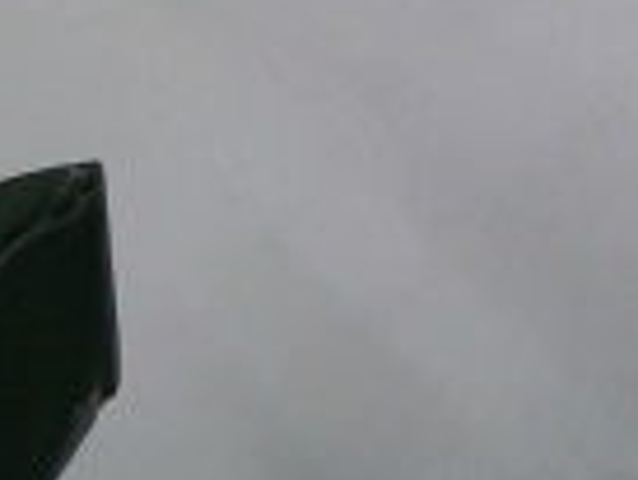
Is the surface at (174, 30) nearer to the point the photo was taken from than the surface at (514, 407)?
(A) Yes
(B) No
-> B
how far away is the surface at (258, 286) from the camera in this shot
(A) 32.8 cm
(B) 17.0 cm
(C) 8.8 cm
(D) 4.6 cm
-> B
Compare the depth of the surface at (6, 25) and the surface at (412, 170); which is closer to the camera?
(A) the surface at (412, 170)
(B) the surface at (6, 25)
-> A
